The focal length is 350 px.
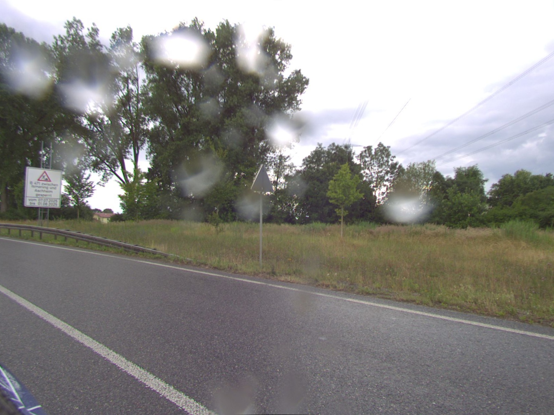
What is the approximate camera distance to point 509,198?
37.5 metres

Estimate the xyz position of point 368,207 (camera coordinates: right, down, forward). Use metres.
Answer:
(10.54, 0.02, 39.43)

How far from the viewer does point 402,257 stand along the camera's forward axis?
44.4 ft

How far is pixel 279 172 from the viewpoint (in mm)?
45749

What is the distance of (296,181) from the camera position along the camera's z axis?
4581 centimetres

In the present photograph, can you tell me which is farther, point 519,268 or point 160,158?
point 160,158

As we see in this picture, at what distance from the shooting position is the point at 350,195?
19027 mm

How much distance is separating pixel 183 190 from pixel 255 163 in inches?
483

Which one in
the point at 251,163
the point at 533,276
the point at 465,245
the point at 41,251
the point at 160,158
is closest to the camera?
the point at 533,276

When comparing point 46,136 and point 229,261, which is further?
point 46,136

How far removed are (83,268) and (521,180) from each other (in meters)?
42.4

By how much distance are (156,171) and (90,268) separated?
54.5m

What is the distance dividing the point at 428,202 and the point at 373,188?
6156 millimetres

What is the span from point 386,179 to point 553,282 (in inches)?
1152

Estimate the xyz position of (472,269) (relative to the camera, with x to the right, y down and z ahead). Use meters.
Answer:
(5.38, 1.65, 9.44)

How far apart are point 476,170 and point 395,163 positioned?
12.3 metres

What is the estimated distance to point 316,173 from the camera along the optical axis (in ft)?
137

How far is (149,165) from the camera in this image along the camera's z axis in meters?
60.2

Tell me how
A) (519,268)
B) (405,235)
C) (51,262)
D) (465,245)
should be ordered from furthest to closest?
1. (405,235)
2. (465,245)
3. (519,268)
4. (51,262)

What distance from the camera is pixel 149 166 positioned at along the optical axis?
198 feet

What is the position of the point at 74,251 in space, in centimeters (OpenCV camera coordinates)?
(-798, 167, 1369)

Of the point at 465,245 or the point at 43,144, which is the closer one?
the point at 465,245

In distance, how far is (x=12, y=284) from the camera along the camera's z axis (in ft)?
23.4
